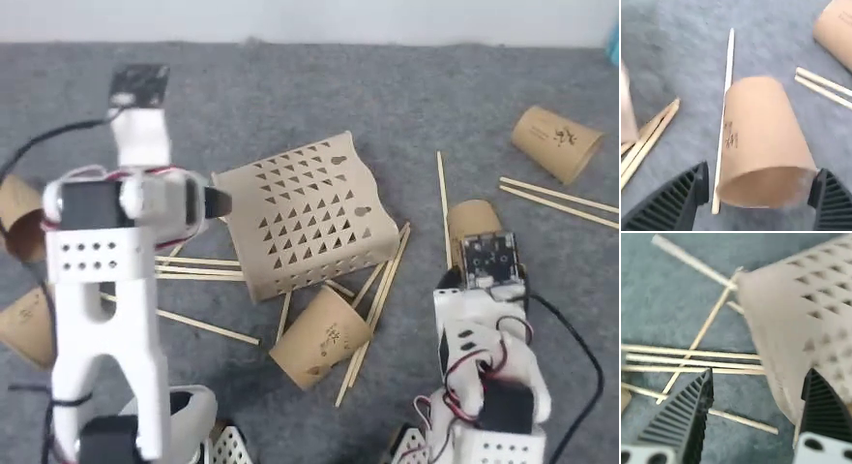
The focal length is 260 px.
[INFO] camera range to pixel (x=730, y=2): 31 cm
[INFO] pixel (x=797, y=164) depth (from camera): 16 cm
[INFO] pixel (x=659, y=103) depth: 24 cm
[INFO] camera depth of the brown paper cup located at (x=763, y=136): 17 cm
